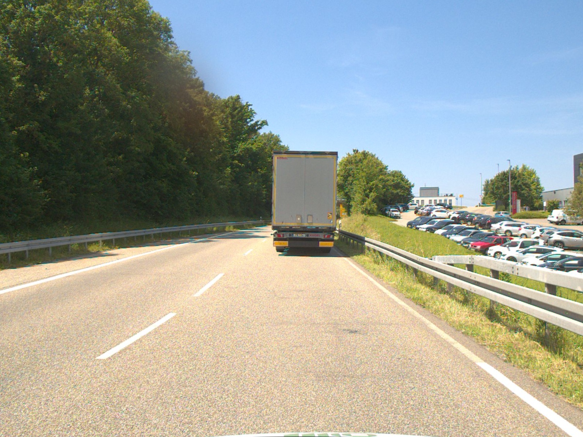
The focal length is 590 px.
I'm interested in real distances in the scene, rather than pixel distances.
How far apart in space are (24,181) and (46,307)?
18479mm

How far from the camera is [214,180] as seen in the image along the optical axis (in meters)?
68.1

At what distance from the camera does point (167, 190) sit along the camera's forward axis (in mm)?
48775

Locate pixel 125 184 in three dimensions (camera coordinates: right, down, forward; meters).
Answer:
(-11.64, -2.25, 41.32)

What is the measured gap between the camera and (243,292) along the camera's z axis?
11878 mm

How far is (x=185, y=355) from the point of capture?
6606 mm

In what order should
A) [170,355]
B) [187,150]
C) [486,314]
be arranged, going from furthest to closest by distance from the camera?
[187,150] → [486,314] → [170,355]

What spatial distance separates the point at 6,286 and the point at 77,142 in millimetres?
20418

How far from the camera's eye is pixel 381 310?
10.0m

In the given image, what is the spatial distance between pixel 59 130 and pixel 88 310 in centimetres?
2398

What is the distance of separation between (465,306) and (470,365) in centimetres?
356

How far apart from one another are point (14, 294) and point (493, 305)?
883 cm

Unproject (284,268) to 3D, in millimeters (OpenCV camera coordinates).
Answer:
(-220, 1431, 17607)

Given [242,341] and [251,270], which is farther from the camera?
[251,270]

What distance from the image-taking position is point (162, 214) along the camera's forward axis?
5089 cm

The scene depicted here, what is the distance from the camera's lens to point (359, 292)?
1225 cm

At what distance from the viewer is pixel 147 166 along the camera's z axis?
47892 millimetres

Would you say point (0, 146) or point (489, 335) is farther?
point (0, 146)

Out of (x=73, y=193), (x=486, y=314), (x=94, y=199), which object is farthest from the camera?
(x=94, y=199)

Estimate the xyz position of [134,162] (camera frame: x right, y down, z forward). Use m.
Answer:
(-11.92, -4.01, 44.80)

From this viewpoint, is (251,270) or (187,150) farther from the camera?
(187,150)

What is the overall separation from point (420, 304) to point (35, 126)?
24418 millimetres

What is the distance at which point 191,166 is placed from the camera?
2421 inches
